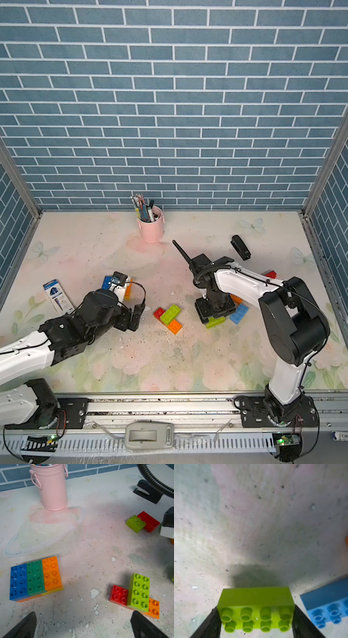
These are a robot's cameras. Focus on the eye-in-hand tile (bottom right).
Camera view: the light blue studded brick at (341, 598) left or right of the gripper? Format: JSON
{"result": "right"}
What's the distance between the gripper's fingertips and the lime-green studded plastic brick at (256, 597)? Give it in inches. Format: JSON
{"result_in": 0.8}
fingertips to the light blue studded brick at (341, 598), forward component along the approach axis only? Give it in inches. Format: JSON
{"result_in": 0.3}
